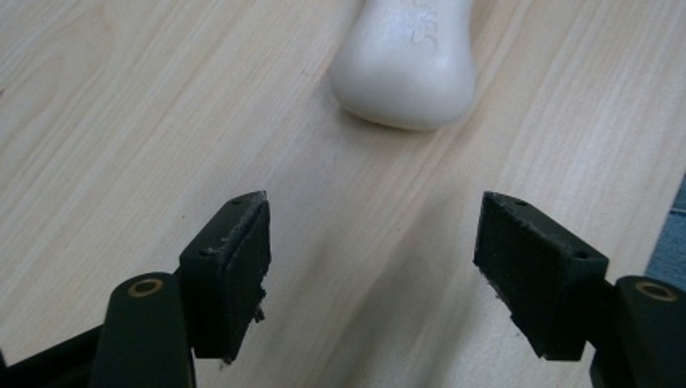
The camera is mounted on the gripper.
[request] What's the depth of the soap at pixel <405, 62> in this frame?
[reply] 11.5cm
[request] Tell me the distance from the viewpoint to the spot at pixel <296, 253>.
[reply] 13.5cm
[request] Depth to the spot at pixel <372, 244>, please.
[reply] 13.4cm
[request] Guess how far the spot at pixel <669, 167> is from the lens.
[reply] 13.4cm
